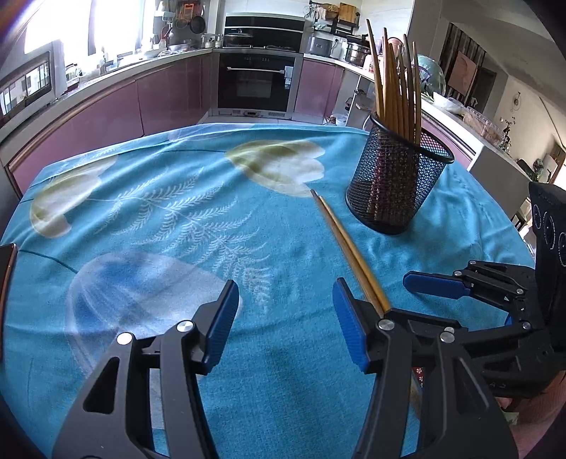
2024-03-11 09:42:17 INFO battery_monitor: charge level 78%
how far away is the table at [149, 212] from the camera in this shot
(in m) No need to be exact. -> 0.17 m
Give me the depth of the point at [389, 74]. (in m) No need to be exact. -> 0.16 m
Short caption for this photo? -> Robot grippers over a kitchen table
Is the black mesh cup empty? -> No, it has several thin sticks standing in it.
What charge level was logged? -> 78%
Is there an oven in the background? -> Yes, there is.
